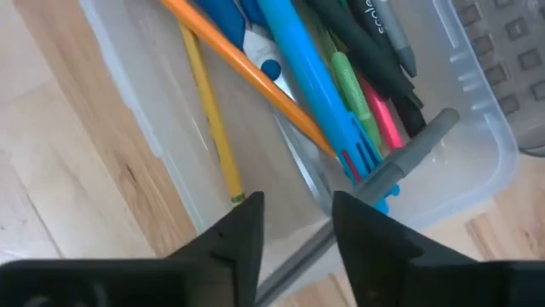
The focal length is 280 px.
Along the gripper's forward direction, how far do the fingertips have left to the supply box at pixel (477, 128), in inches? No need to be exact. 2in
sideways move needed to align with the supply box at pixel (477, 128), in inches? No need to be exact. right 4in
